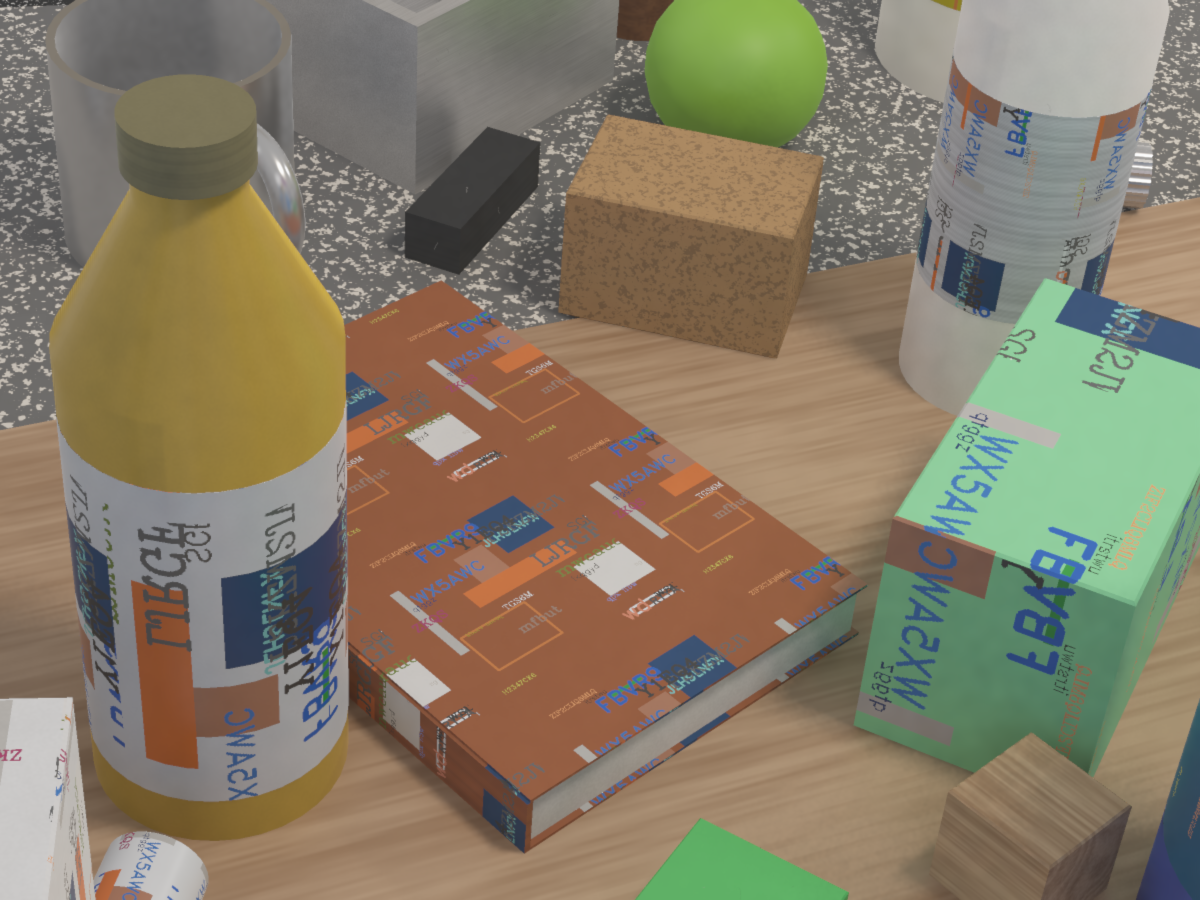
Camera distance of the box at (x=1042, y=539)?
Roughly 59.1 cm.
farther from camera: the block at (x=471, y=200) or the cube at (x=1029, y=829)?
The block.
The block at (x=471, y=200) less wide than 4 cm? Reply YES or NO.
YES.
From the camera, how far is the book at (x=550, y=572)?
Roughly 65.5 cm.
